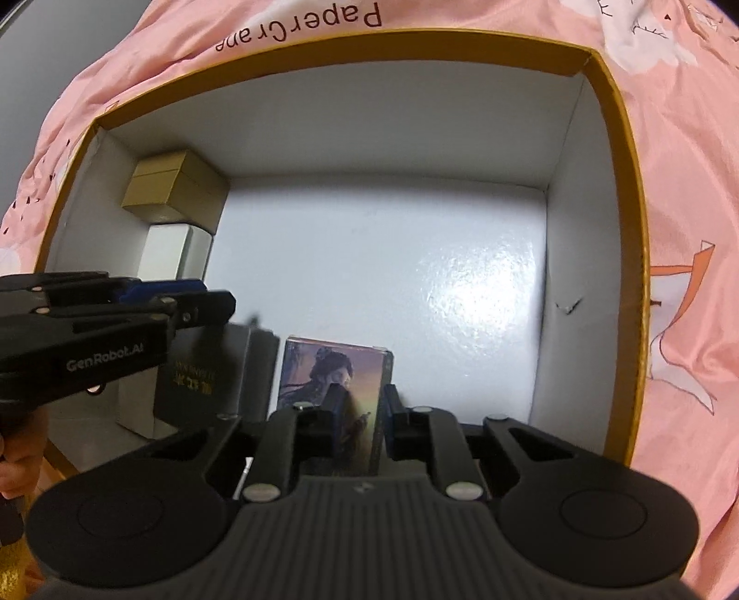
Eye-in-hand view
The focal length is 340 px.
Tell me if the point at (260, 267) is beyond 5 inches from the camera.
yep
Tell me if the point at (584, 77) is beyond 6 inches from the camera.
nope
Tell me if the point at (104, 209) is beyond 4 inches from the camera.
yep
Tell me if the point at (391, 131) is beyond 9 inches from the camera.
nope
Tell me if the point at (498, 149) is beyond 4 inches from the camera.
yep
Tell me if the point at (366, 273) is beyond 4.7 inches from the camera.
yep
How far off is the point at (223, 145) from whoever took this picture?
~7.6 inches
